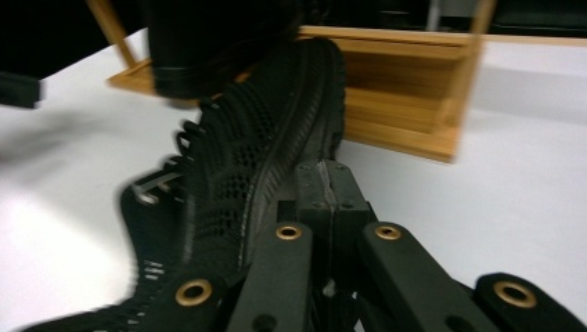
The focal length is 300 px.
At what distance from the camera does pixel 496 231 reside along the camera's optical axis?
0.626ft

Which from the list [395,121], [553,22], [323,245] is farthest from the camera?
[553,22]

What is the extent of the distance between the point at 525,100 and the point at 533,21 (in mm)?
950

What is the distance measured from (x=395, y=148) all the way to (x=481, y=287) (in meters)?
0.21

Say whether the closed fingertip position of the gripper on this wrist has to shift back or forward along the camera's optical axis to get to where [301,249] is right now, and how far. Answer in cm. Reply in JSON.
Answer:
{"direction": "back", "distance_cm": 4.6}

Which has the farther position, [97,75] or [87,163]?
[97,75]

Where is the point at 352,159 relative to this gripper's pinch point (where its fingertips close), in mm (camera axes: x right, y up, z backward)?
(42, 12, -145)

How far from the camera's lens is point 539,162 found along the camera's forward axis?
22.5 centimetres

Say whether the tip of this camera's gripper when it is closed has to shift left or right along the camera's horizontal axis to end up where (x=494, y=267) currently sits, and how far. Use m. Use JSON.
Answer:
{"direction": "right", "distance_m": 0.110}

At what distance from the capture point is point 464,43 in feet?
1.20

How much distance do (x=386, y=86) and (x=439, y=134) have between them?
0.10 metres

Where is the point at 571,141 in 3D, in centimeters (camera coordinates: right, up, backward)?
(21.9, 1.9, -23.5)

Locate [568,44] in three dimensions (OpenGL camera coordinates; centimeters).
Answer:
(31.3, 13.7, -34.1)

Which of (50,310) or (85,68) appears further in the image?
(85,68)

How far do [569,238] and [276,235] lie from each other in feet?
0.67

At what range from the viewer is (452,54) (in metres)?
0.35

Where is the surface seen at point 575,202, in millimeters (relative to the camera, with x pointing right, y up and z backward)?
(186, -24, -197)

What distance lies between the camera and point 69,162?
0.31 m

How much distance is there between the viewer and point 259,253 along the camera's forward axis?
0.214 feet

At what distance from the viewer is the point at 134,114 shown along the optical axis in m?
0.37

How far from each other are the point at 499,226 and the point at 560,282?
0.04 meters

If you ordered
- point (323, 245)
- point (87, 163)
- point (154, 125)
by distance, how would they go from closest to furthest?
point (323, 245) → point (87, 163) → point (154, 125)

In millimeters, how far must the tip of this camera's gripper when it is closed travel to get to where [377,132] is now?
168

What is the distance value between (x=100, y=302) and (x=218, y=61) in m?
0.27

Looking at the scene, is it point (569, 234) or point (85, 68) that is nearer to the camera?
point (569, 234)

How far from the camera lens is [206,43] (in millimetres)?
335

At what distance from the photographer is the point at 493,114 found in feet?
0.90
